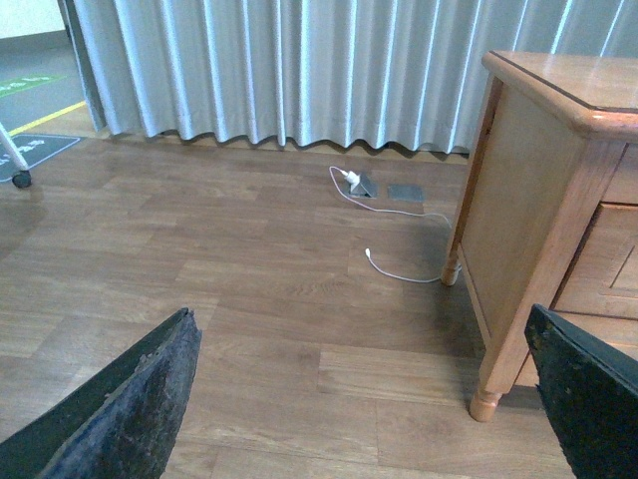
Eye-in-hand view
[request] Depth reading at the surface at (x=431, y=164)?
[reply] From where the picture was taken, the surface at (x=431, y=164) is about 1.66m away.
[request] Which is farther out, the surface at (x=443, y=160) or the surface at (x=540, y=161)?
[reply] Comparing the surface at (x=443, y=160) with the surface at (x=540, y=161), the object at greater depth is the surface at (x=443, y=160).
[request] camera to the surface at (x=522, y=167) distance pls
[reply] The surface at (x=522, y=167) has a depth from the camera of 0.55m.
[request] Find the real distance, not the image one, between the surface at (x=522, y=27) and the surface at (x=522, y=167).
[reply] The 3D distance between the surface at (x=522, y=27) and the surface at (x=522, y=167) comes to 1.15m.
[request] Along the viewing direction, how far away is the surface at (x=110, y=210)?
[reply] In camera coordinates, the surface at (x=110, y=210) has a depth of 1.23m.
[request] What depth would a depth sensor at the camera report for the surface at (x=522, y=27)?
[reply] The estimated depth of the surface at (x=522, y=27) from the camera is 1.39m.
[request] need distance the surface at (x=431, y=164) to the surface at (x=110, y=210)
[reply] The distance separating the surface at (x=431, y=164) and the surface at (x=110, y=210) is roughly 1.22m.
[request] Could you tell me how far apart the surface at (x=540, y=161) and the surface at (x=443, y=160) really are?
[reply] The estimated distance from the surface at (x=443, y=160) to the surface at (x=540, y=161) is 1.28m.
